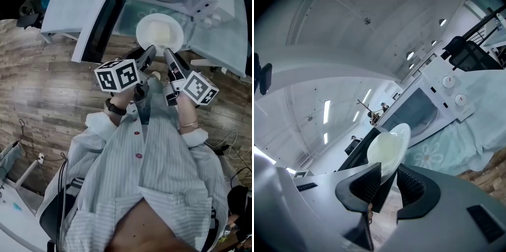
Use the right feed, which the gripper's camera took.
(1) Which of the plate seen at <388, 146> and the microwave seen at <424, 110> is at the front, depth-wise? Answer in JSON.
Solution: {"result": "plate"}
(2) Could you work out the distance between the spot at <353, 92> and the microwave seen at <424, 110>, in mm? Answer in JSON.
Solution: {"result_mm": 4524}
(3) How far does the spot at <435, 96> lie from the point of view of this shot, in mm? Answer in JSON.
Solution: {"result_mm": 215}
